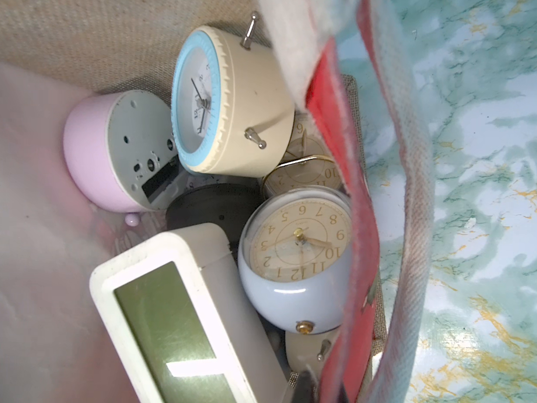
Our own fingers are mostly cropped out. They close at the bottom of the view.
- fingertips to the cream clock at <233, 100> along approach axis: 4.4 inches.
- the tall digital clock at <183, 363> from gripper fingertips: 3.8 inches.
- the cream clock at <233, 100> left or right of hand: Left.
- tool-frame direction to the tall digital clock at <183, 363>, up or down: Down.
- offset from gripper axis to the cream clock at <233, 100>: 1.5 inches left; 2.8 inches up.
